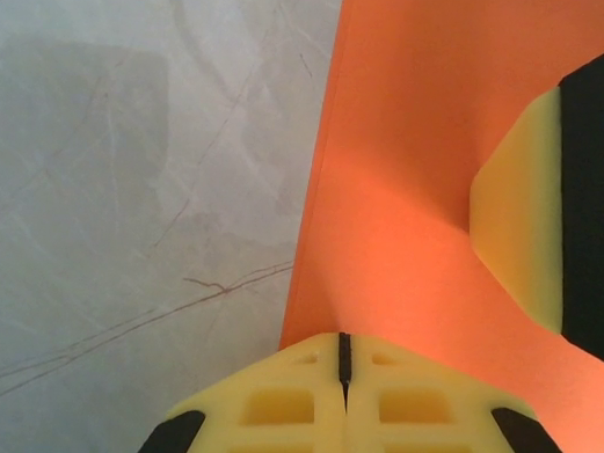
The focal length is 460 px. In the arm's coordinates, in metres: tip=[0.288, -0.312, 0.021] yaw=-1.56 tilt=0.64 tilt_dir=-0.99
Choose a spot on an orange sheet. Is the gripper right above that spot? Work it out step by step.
Orange sheet: at (473, 6)
Where the gripper would land: (337, 353)
Offset right in the image ≈ 0.034 m
Offset up in the image ≈ 0.074 m
Image right, in the arm's axes = (cos(yaw), sin(yaw)) = (cos(-1.56), sin(-1.56)) = (0.011, -1.000)
Image up, in the arm's axes = (-sin(yaw), cos(yaw)) = (1.000, 0.011)
Move = offset right · image right + offset up · image up = 0.034 · (0.011, -1.000) + 0.074 · (1.000, 0.011) = (0.074, -0.033) m
New position = tip + move = (0.288, -0.312) + (0.074, -0.033) = (0.362, -0.345) m
Distance to move = √(0.074² + (-0.033)²) = 0.081 m
Lined up (within 0.02 m)? 0.081 ≥ 0.02, so no
